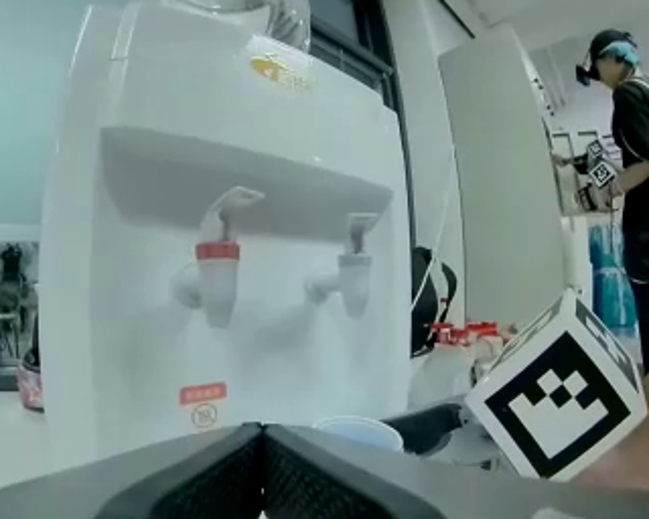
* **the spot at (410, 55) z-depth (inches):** 60.9
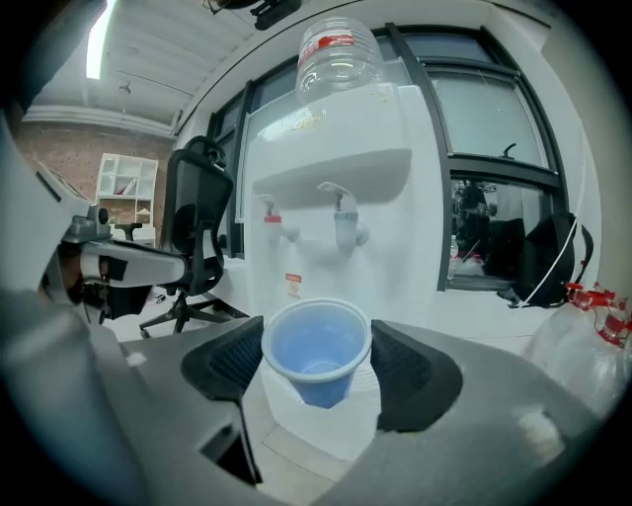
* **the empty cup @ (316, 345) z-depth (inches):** 4.2
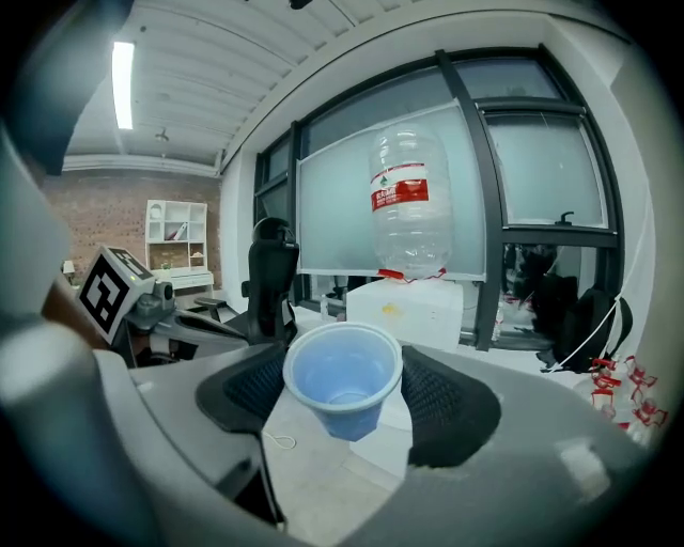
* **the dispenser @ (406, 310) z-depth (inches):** 13.1
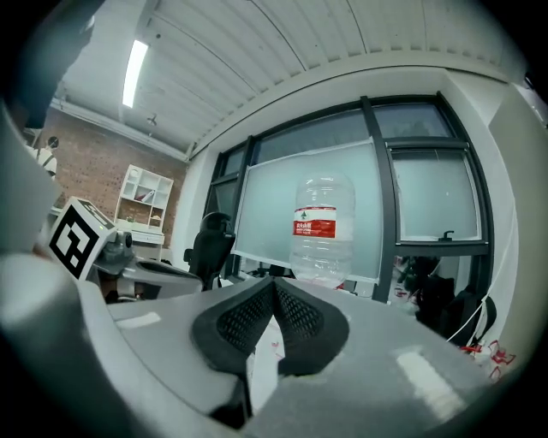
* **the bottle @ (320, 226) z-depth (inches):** 15.1
